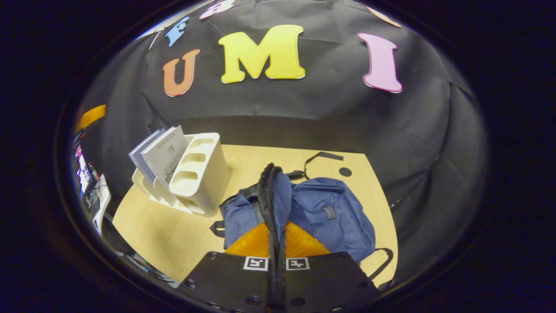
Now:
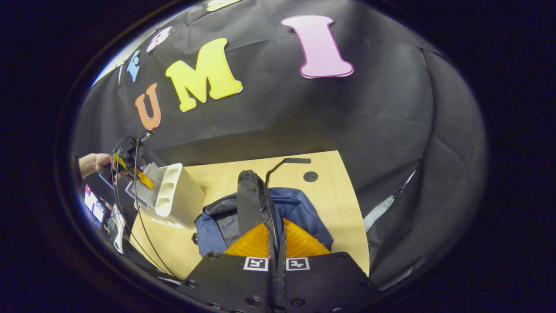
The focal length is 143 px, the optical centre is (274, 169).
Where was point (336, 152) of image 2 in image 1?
[363, 155]
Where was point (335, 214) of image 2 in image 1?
[370, 207]
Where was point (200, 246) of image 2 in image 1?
[226, 237]
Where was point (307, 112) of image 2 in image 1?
[355, 114]
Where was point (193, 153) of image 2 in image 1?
[218, 130]
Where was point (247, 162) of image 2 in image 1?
[279, 150]
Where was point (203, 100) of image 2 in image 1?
[255, 76]
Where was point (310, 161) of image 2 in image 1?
[342, 158]
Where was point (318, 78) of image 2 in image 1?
[375, 88]
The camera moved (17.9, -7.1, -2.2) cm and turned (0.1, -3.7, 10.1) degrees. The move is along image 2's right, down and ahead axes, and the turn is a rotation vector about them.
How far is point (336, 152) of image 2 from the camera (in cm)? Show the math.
In image 1: (363, 155)
Lens distortion: too large to triangulate
Estimated depth: about 59.7 cm
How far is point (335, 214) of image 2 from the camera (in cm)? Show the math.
In image 1: (370, 207)
Lens distortion: too large to triangulate
Estimated depth: about 38.5 cm
